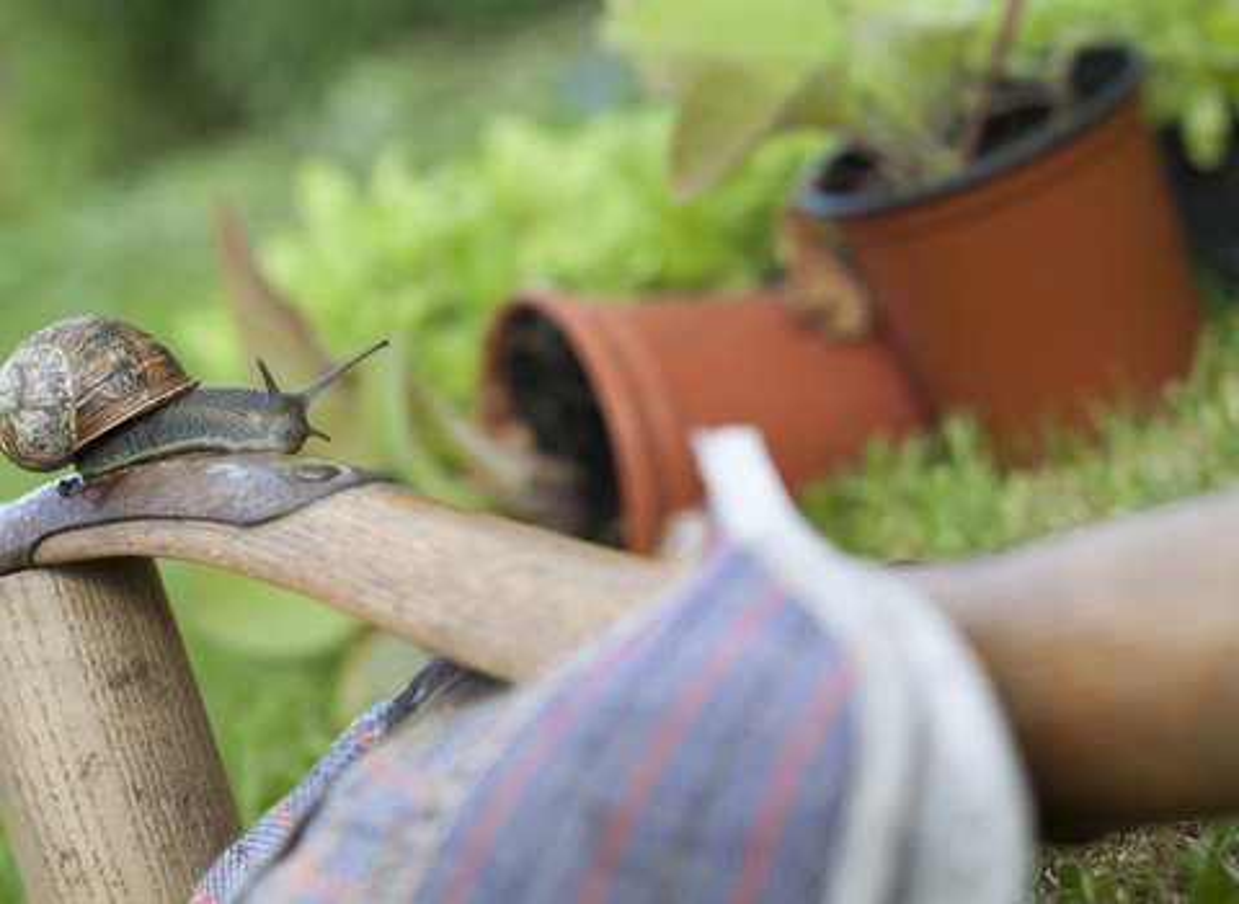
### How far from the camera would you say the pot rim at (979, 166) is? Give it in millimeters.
Maybe 500 mm.

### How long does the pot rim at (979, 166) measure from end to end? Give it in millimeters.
around 106 mm

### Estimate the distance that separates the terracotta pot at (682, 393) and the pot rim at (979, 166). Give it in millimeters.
That's roughly 112 mm.

